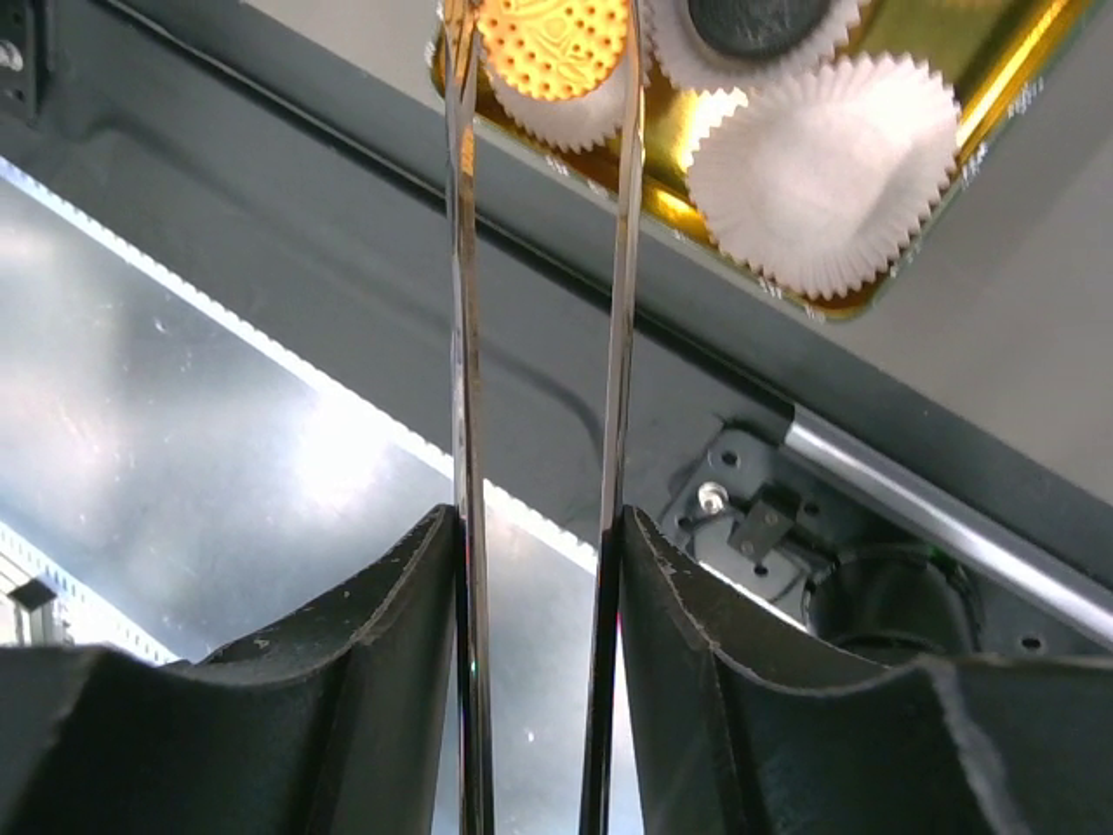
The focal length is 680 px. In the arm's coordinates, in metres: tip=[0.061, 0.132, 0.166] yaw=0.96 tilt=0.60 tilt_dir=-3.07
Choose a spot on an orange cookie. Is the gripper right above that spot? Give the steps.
Orange cookie: at (553, 51)
Where the gripper would land: (701, 321)
Gap right in the image ≈ -0.015 m
Gap up in the image ≈ 0.093 m
Image right, in the arm's axes = (cos(yaw), sin(yaw)) = (cos(0.96), sin(0.96)) = (0.574, 0.819)
Image up, in the arm's axes = (-sin(yaw), cos(yaw)) = (-0.819, 0.574)
Move = gap right · image right + gap up · image up = -0.015 · (0.574, 0.819) + 0.093 · (-0.819, 0.574) = (-0.085, 0.041) m
New position = tip + move = (0.061, 0.132) + (-0.085, 0.041) = (-0.024, 0.173) m
Length of the move = √((-0.085)² + 0.041²) = 0.094 m
Lined up (within 0.02 m)? 0.094 ≥ 0.02, so no
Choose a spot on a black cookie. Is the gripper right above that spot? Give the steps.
Black cookie: at (755, 30)
Where the gripper would land: (701, 321)
Gap right in the image ≈ 0.014 m
Gap up in the image ≈ 0.107 m
Image right, in the arm's axes = (cos(yaw), sin(yaw)) = (cos(0.96), sin(0.96)) = (0.574, 0.819)
Image up, in the arm's axes = (-sin(yaw), cos(yaw)) = (-0.819, 0.574)
Move = gap right · image right + gap up · image up = 0.014 · (0.574, 0.819) + 0.107 · (-0.819, 0.574) = (-0.080, 0.073) m
New position = tip + move = (0.061, 0.132) + (-0.080, 0.073) = (-0.019, 0.205) m
Length of the move = √((-0.080)² + 0.073²) = 0.108 m
Lined up (within 0.02 m)? 0.108 ≥ 0.02, so no
